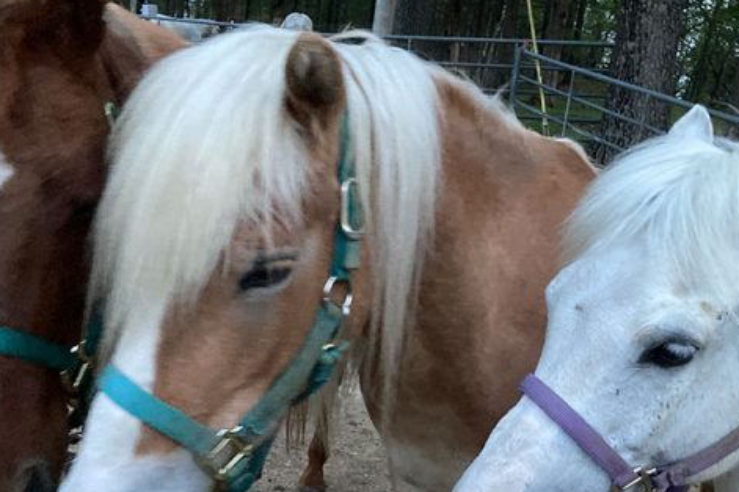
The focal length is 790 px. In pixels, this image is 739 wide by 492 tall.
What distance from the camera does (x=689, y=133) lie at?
6.09 ft

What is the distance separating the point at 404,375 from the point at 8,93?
1132 mm

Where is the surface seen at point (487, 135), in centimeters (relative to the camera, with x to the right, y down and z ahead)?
(30, -28, 204)

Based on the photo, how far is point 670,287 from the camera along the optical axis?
1.44 metres

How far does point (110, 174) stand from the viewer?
152cm

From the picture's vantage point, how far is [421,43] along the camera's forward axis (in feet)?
34.9

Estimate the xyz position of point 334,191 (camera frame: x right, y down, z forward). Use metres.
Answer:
(-0.07, -0.11, 1.54)

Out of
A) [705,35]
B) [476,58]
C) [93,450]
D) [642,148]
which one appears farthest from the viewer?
[705,35]

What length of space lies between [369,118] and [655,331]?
0.71 meters

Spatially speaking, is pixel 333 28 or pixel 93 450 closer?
pixel 93 450

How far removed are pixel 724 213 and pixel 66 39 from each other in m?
1.37

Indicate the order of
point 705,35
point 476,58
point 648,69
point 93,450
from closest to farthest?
point 93,450 → point 648,69 → point 476,58 → point 705,35

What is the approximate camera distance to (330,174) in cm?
155

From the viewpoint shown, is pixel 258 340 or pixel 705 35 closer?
pixel 258 340

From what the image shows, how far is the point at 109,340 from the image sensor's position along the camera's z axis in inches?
59.2

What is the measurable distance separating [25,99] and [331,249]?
2.27 ft

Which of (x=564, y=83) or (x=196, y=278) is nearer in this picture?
(x=196, y=278)

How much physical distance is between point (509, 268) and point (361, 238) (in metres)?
0.54

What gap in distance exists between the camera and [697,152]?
1.66 m

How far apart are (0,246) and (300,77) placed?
659mm

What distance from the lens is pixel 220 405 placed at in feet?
4.67

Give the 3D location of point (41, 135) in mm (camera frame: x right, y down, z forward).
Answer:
(-656, -221, 1563)

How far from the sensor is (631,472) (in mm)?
1457
